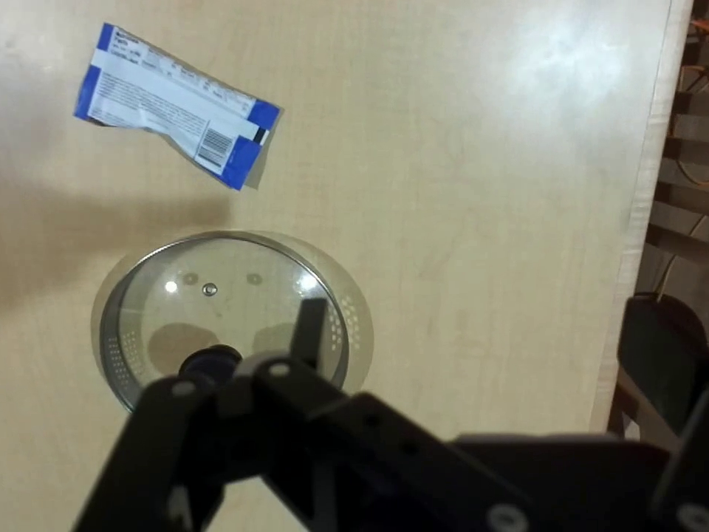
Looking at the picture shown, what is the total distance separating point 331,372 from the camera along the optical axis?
0.503m

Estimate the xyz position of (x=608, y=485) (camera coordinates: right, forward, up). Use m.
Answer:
(0.041, 0.085, -0.035)

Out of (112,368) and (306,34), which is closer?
(306,34)

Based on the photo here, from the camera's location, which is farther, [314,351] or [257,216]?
[257,216]

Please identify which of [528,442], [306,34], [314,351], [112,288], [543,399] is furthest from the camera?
[543,399]

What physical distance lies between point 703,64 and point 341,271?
44.03 inches

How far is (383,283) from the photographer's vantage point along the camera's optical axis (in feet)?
1.578

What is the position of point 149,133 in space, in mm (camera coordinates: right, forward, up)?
(-162, 436, 105)

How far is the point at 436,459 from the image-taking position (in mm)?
82

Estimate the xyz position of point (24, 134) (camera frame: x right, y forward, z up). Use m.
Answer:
(-0.257, 0.435, 0.102)

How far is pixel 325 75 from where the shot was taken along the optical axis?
16.77 inches

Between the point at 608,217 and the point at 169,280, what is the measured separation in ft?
1.268

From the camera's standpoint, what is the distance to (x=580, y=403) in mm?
527

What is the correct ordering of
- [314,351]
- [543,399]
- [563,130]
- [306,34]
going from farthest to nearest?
[543,399] → [563,130] → [306,34] → [314,351]

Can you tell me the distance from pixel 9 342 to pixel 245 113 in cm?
29.4

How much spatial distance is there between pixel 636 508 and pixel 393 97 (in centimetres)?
39.2

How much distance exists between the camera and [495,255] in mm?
477

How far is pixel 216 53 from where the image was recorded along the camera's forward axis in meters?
0.419

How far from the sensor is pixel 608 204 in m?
0.465

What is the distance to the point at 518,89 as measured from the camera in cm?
43.3

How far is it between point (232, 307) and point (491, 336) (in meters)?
0.238

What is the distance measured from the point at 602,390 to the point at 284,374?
0.494 metres

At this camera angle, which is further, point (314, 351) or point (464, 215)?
point (464, 215)
